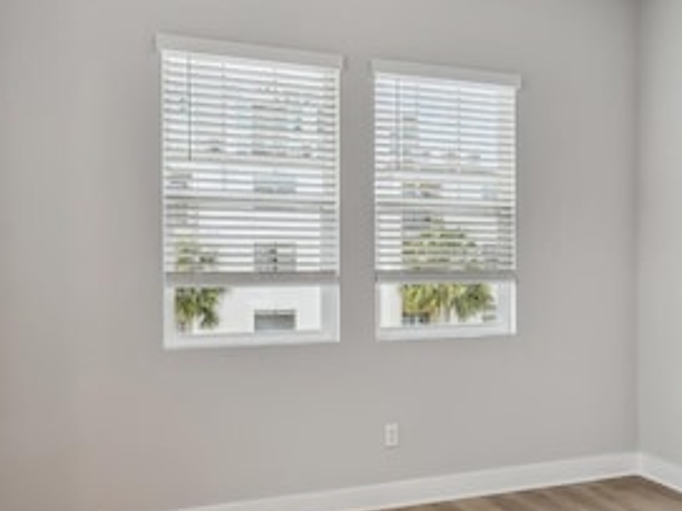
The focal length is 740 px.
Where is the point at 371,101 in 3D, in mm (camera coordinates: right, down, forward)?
(179, -822, 3947)

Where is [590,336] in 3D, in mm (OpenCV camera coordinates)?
(1545, 495, 4391)

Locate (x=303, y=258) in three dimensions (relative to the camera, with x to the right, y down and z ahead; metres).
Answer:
(-0.18, 0.01, 3.86)

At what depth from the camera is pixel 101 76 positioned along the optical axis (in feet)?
11.7

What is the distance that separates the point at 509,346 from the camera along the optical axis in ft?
13.9

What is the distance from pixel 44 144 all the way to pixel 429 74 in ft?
6.44

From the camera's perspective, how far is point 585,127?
14.4ft

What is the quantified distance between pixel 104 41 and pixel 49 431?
1.81 meters

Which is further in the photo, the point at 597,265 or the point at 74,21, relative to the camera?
the point at 597,265

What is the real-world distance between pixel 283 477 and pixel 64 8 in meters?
2.47

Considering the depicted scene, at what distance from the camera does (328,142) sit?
3888 millimetres

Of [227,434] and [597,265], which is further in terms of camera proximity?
[597,265]

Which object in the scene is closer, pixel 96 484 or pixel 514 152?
pixel 96 484

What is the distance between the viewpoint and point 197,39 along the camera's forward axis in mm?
3665

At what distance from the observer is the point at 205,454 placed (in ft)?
12.1

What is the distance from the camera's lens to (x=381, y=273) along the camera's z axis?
3.98m

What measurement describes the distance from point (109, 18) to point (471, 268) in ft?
7.40

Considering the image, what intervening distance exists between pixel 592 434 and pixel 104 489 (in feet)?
9.08

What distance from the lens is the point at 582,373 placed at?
4.37m

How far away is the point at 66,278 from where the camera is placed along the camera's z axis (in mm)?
3518

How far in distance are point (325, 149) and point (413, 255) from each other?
2.47ft
